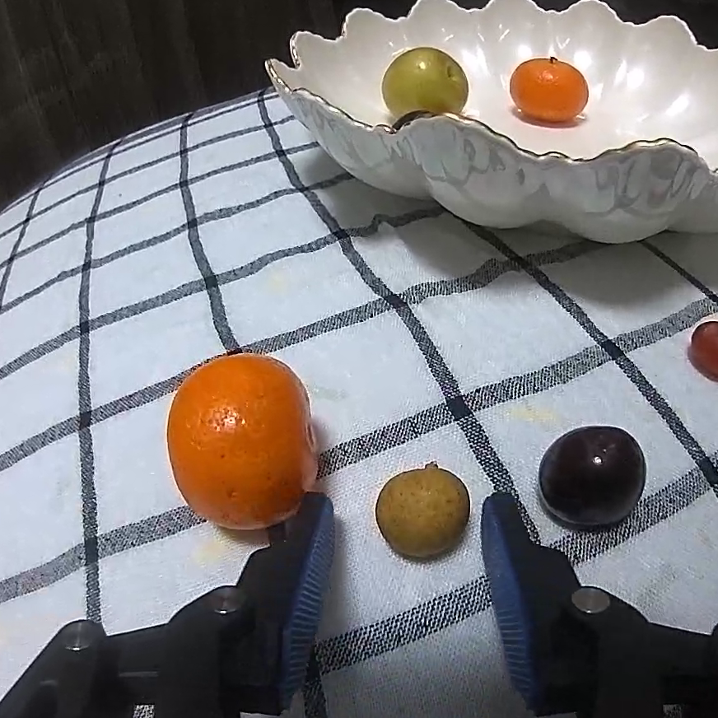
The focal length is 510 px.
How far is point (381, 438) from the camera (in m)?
0.149
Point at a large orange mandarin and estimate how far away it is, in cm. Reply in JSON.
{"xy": [240, 440], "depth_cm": 10.9}
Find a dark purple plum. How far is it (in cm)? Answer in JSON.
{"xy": [592, 477], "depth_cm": 11.4}
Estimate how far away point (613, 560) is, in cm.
11.8
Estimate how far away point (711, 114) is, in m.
0.242
